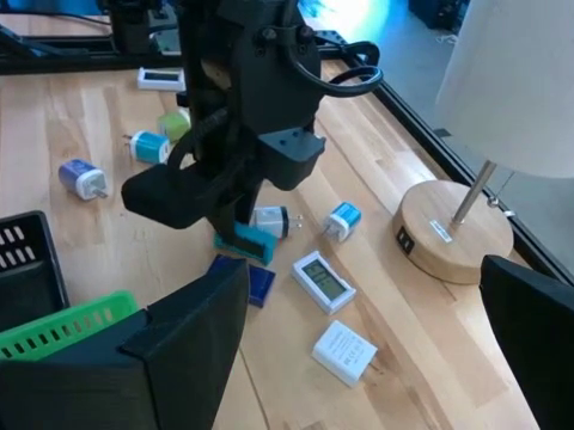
Suppose a light puff of air blows the small white block at column 343, row 351 slightly toward the camera's left. Do the small white block at column 343, row 351 and the white cylinder at column 561, row 65 end up further apart or closer together? Answer: further apart
Suppose the image is rotated 180 degrees. Which of the white cylinder at column 561, row 65 or the small white block at column 343, row 351 would end up nearer the top edge? Answer: the small white block
Turning the picture a quarter turn counterclockwise, is the small white block at column 343, row 351 then below or above the white cylinder at column 561, row 65? Answer: below
